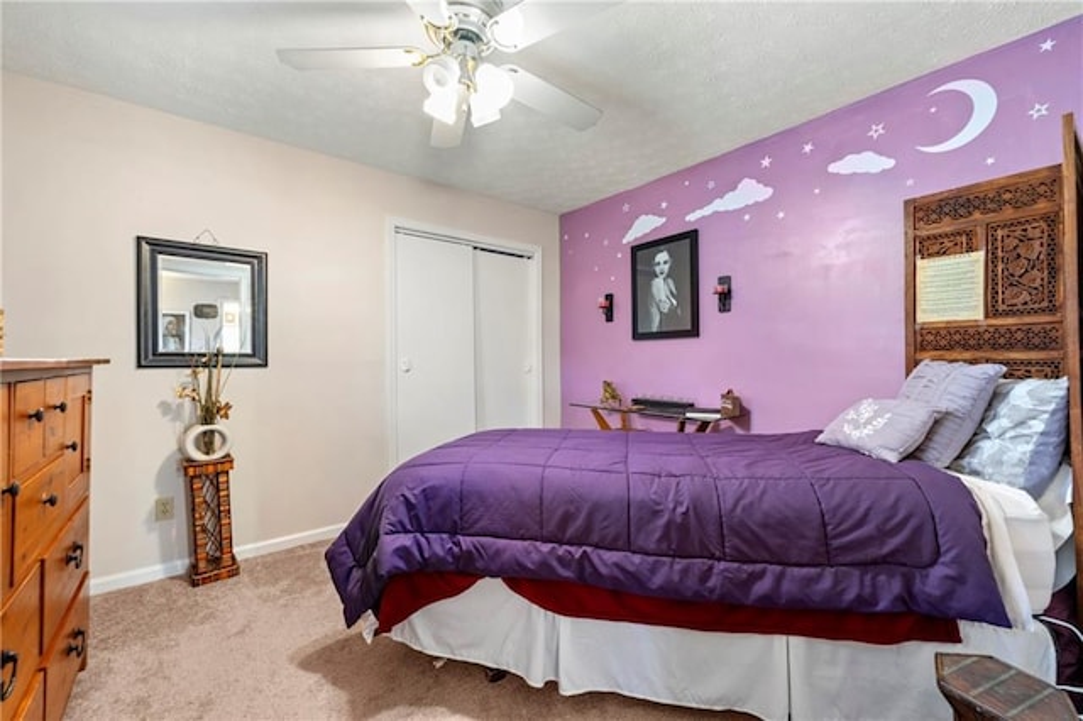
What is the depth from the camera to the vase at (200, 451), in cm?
226.4
